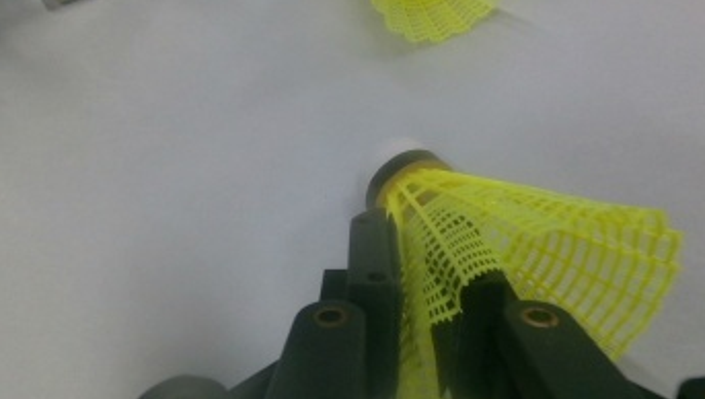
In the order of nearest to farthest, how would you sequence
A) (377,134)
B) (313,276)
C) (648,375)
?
(648,375), (313,276), (377,134)

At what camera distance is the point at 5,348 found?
0.141 m

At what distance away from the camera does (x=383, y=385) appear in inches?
3.05

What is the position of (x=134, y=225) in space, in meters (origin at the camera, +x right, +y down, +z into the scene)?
(-0.077, 0.009, 0.160)

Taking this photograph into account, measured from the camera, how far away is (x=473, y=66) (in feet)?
0.583

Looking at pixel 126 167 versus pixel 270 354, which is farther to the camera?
pixel 126 167

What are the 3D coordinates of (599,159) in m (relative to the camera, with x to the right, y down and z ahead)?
(0.081, -0.013, 0.143)

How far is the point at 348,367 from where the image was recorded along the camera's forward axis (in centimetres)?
6.0

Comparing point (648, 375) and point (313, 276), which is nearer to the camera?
point (648, 375)

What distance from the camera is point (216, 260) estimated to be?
145 mm

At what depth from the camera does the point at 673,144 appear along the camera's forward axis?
0.142 metres

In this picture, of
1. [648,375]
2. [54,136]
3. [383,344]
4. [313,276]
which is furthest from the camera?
[54,136]

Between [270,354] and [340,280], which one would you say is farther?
[270,354]

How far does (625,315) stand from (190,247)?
0.418 feet

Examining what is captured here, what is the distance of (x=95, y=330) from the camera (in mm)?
139

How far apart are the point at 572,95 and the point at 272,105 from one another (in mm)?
114

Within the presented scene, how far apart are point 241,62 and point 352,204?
0.315ft

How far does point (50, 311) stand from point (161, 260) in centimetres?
3.9

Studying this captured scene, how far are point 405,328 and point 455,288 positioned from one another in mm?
16

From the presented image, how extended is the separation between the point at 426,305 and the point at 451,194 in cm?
3.4

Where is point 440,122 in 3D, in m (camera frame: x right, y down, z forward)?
(0.032, -0.028, 0.164)

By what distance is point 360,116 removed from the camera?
6.78 inches

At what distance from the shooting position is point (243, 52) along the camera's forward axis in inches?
8.16
